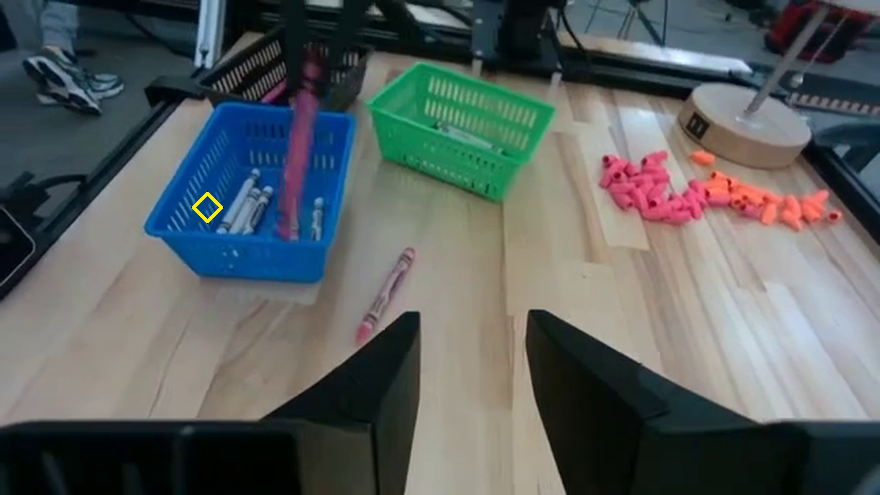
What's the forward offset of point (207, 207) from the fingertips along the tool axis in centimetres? 22.9 centimeters
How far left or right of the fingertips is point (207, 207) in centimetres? Left by 18.4 centimeters
